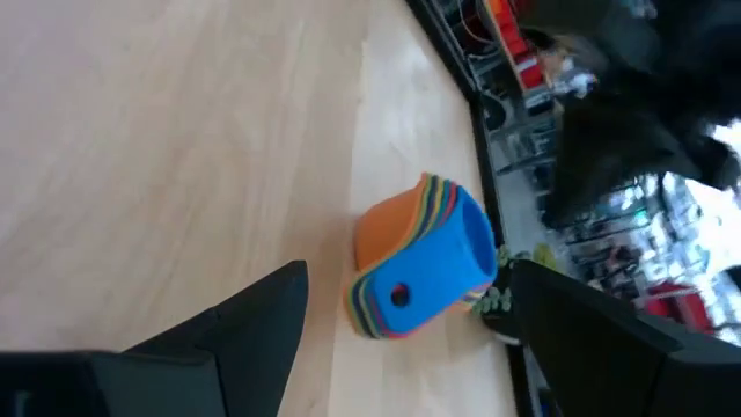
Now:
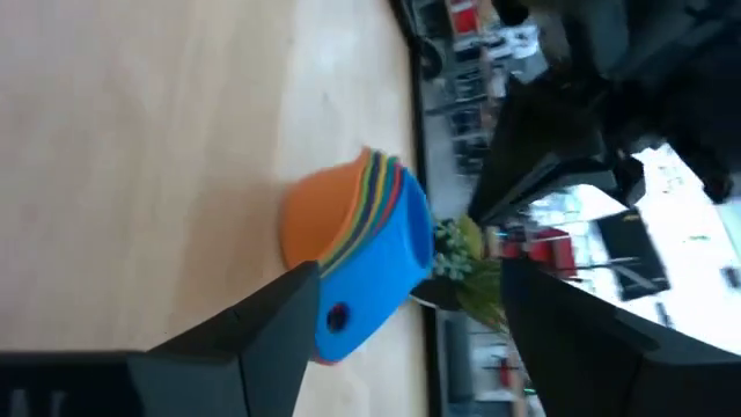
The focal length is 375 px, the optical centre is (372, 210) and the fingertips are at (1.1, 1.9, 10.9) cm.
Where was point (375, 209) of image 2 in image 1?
[434, 217]
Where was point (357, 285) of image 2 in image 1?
[417, 270]
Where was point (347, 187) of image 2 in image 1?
[410, 204]
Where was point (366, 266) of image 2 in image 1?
[424, 254]
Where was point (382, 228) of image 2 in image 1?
[439, 227]
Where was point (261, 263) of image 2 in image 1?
[339, 276]
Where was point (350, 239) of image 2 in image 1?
[412, 239]
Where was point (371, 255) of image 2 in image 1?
[429, 246]
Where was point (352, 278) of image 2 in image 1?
[412, 263]
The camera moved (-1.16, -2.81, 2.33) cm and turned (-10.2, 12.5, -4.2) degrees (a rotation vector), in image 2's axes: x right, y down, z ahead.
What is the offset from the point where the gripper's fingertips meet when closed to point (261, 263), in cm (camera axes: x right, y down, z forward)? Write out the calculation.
Same point in image 1: (339, 276)
Lens distortion: small
With the camera's turn undone = (339, 276) rotated by (10.2, -12.5, 4.2) degrees = (252, 204)
Disparity in y = 204 − 263 = -59 px
Pixels from centre = 204 − 210 = -6 px
Depth = (focal length × move down − pixels from centre × move ahead) / disparity = (375 × (-2.81) − (-6) × 2.33) / (-59) = (-1053.75 − (-13.98)) / (-59) = -1039.77 / (-59) = 17.6 cm
Right of the camera = (x − centre x) × depth / focal length = (261 − 372) × 17.6 / 375 = -5.2 cm
Down from the camera = (y − centre y) × depth / focal length = (263 − 210) × 17.6 / 375 = 2.5 cm
Offset = (right, down, depth) − fingertips = (-5.2, 2.5, 17.6) − (1.1, 1.9, 10.9) = (-6.3, 0.6, 6.7) cm
Would closing now pinch that exact spot? no
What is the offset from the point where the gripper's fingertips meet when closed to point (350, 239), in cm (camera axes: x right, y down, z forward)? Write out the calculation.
Same point in image 1: (412, 239)
Lens distortion: small
With the camera's turn undone = (412, 239) rotated by (10.2, -12.5, 4.2) degrees = (330, 172)
Disparity in y = 172 − 239 = -67 px
Pixels from centre = 172 − 210 = -38 px
Depth = (focal length × move down − pixels from centre × move ahead) / disparity = (375 × (-2.81) − (-38) × 2.33) / (-67) = (-1053.75 − (-88.54)) / (-67) = -965.21 / (-67) = 14.4 cm
Right of the camera = (x − centre x) × depth / focal length = (350 − 372) × 14.4 / 375 = -0.8 cm
Down from the camera = (y − centre y) × depth / focal length = (239 − 210) × 14.4 / 375 = 1.1 cm
Offset = (right, down, depth) − fingertips = (-0.8, 1.1, 14.4) − (1.1, 1.9, 10.9) = (-1.9, -0.8, 3.5) cm
Would closing now pinch that exact spot? no
